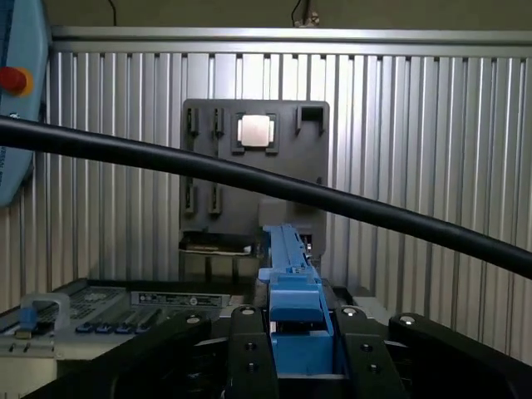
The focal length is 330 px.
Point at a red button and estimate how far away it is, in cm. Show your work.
Position in the image: (15, 83)
Endpoints: (13, 67), (13, 92)
Size in the image = 92 - 67 = 25 px
Actual size ≈ 3.1 cm
Distance = focal length × actual size / size in the image = 330 × 3.1 / 25 = 40.9 cm
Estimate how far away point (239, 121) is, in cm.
45.0
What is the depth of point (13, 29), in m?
0.426
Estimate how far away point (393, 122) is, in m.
0.466
